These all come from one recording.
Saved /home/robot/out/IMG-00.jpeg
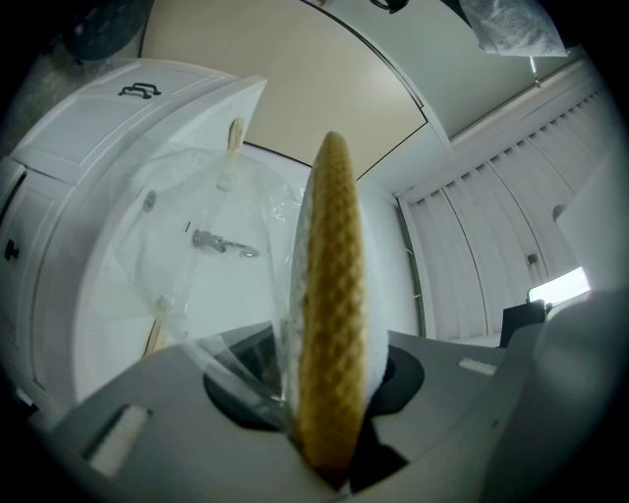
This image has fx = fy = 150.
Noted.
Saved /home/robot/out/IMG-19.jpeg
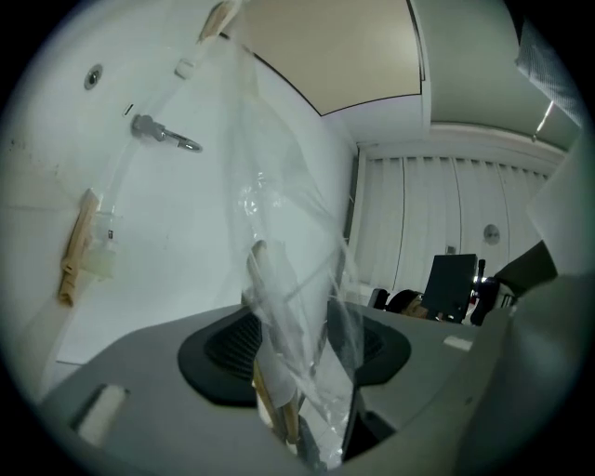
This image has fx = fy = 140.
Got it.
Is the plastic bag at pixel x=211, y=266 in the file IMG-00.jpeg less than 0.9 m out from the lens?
yes
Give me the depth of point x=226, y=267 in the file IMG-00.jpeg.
Point x=226, y=267 in the file IMG-00.jpeg sits about 0.55 m away.
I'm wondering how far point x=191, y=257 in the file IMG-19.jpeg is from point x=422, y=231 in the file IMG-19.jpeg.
approx 2.02 m
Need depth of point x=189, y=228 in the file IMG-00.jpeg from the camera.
0.43 m or so.
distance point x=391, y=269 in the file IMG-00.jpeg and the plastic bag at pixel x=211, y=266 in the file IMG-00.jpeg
approx 1.35 m
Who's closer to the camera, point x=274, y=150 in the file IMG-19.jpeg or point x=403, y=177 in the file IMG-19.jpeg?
Point x=274, y=150 in the file IMG-19.jpeg is closer to the camera.
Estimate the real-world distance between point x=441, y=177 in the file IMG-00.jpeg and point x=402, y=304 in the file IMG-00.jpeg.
I'd say 1.67 m.
